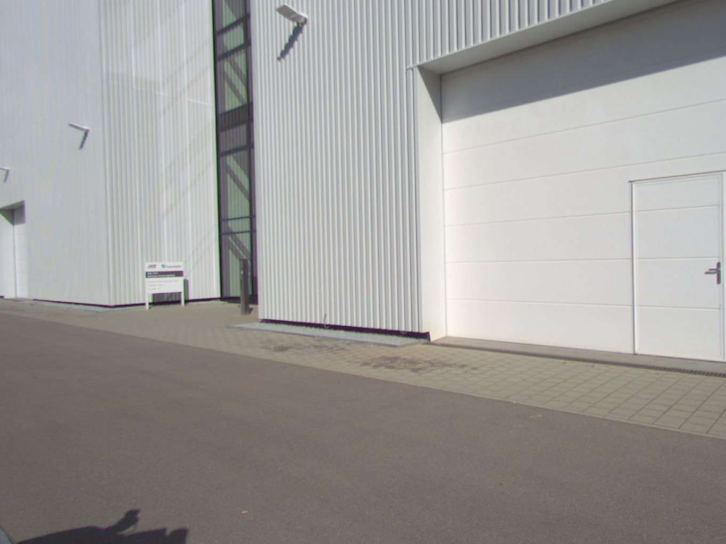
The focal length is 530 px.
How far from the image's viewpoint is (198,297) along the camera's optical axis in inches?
791

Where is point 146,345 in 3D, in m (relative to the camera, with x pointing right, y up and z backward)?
(-3.91, -1.31, -10.08)

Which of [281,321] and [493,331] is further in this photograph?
[281,321]

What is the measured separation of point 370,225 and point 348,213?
62cm

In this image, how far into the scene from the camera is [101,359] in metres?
8.98

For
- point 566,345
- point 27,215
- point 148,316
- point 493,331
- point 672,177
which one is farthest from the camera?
point 27,215

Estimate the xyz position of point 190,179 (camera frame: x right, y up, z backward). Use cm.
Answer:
(-621, 327, -1987)

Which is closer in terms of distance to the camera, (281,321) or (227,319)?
(281,321)

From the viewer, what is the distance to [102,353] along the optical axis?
30.9ft

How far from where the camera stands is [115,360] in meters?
8.79

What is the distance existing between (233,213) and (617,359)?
55.0ft

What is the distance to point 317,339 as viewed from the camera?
9539 millimetres

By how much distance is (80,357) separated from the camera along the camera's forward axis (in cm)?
933

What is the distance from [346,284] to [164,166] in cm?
1208

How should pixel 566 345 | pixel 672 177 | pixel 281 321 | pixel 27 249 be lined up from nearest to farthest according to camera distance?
pixel 672 177, pixel 566 345, pixel 281 321, pixel 27 249

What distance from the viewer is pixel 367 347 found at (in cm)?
844

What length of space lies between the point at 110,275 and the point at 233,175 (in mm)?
5819

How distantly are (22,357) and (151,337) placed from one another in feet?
7.08

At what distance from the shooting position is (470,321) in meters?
8.64

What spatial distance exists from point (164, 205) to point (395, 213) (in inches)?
504

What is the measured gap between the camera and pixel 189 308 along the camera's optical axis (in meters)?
18.8

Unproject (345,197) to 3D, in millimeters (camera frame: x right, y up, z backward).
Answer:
(-294, 1313, -9726)
